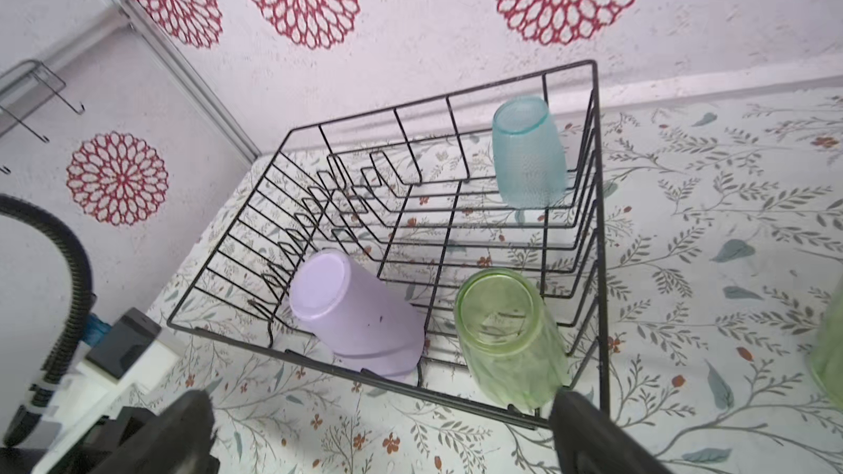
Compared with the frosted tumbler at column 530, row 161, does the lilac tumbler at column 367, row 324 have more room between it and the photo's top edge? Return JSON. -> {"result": "yes"}
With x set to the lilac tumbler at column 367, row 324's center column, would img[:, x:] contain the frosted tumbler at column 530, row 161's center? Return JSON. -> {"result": "yes"}
